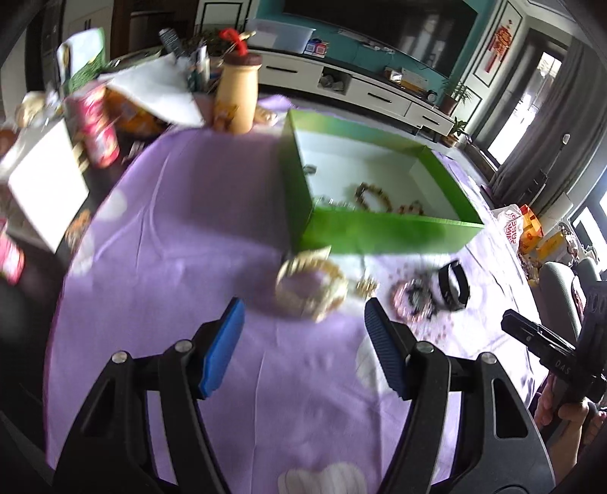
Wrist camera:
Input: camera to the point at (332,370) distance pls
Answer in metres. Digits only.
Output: 0.18
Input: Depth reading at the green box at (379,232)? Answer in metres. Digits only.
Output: 0.23
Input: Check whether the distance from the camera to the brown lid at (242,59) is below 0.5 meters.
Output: yes
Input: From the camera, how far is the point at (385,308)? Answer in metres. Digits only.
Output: 0.23
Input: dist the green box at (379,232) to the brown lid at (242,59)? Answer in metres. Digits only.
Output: 0.31
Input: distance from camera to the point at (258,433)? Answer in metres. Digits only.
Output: 0.13
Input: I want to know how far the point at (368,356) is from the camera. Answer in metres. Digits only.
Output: 0.20
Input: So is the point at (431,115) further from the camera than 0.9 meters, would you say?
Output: yes
